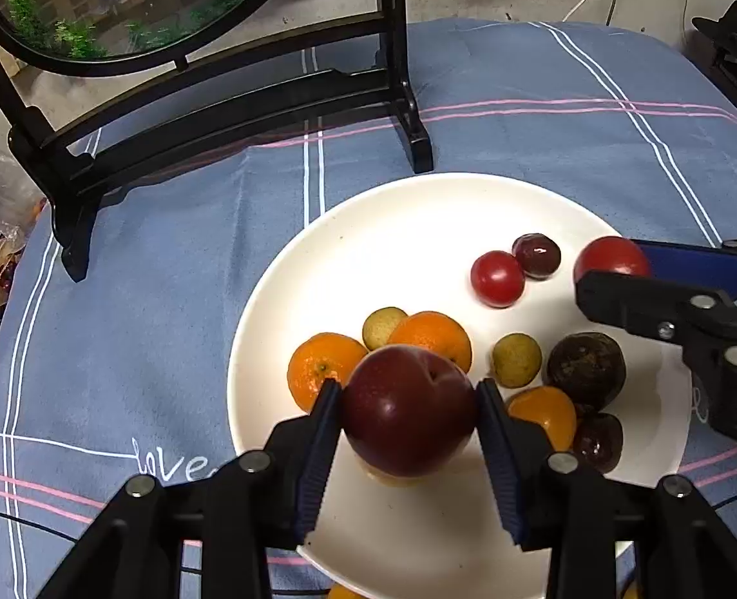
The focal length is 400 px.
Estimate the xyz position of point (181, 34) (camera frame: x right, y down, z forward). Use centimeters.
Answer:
(-14.8, -19.6, 22.6)

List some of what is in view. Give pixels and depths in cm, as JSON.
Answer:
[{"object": "black stand", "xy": [413, 134], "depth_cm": 29.3}, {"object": "dark red plum", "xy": [407, 418], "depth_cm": 10.3}, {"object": "blue striped cloth", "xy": [536, 90], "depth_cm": 32.0}, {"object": "dark round fruit", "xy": [586, 370], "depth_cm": 17.8}, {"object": "white plate", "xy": [407, 237], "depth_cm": 25.3}, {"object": "small tomato", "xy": [497, 277], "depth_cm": 21.4}]

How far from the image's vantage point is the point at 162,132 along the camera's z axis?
0.299m

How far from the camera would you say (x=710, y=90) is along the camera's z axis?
312 millimetres

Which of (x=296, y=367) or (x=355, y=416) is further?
(x=296, y=367)

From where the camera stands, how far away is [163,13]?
0.206m

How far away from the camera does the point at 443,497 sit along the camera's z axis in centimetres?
18.3

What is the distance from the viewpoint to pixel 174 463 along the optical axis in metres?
0.205

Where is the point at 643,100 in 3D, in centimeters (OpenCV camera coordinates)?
(27.8, -20.4, 29.6)

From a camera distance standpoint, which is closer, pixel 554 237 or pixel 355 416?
pixel 355 416

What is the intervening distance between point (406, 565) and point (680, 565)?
0.498 feet

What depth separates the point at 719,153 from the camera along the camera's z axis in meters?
0.254

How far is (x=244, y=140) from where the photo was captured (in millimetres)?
345

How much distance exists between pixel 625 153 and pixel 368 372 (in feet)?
1.006

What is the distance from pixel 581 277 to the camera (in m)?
0.118

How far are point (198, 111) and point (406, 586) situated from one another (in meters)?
0.366

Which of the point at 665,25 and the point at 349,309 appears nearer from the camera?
the point at 349,309

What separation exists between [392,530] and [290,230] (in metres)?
0.213
